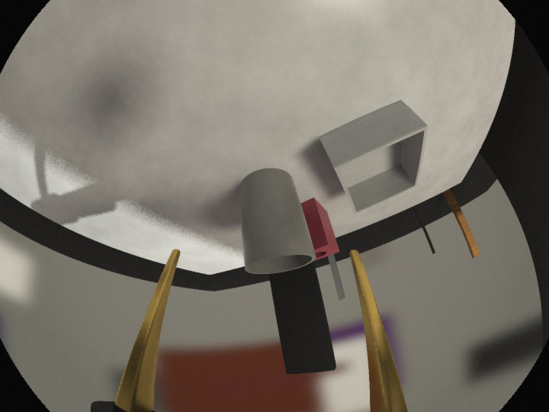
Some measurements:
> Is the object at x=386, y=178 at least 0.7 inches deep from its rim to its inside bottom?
yep
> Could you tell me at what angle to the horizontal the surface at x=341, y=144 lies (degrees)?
approx. 90 degrees
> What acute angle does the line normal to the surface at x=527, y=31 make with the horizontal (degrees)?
approx. 0 degrees
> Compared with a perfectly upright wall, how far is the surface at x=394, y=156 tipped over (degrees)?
approx. 90 degrees
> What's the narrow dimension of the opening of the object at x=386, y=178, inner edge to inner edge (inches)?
approx. 3.1 inches
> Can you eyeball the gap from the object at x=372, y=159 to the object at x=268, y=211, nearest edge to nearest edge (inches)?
approx. 1.7 inches
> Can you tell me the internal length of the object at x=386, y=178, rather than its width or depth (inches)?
approx. 3.7 inches
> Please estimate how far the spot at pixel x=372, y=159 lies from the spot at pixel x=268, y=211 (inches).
approx. 5.1 inches
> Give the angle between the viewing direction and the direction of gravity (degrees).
approx. 59 degrees
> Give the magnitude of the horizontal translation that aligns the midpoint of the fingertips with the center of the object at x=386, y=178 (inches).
approx. 4.9 inches
